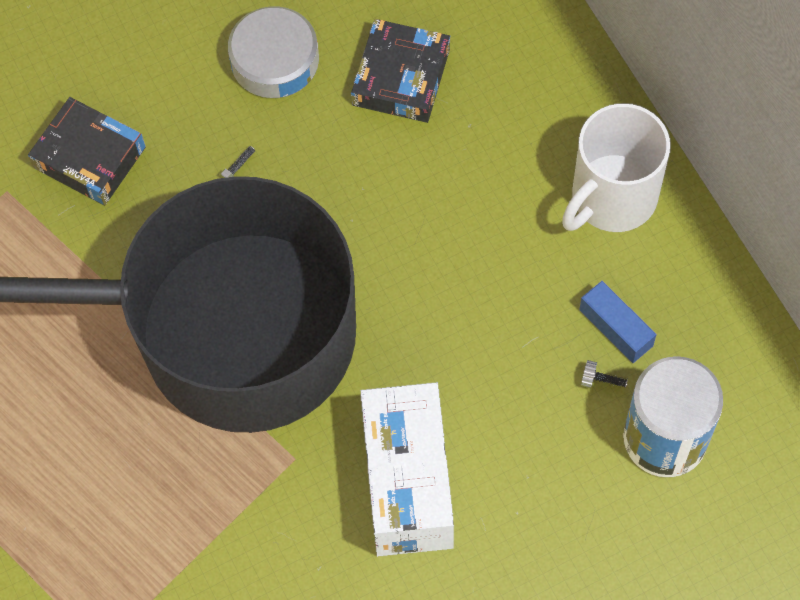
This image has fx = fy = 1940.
<question>the camera and the box at (401, 70) less than 0.9 m apart?</question>
<answer>No.</answer>
<question>is the camera less than 2.6 m away from the pot at (230, 302)</question>
<answer>Yes.</answer>
<question>how far away is the bolt at (602, 377) from the camera in this shot
Give it in m.</question>
<answer>1.72 m.</answer>
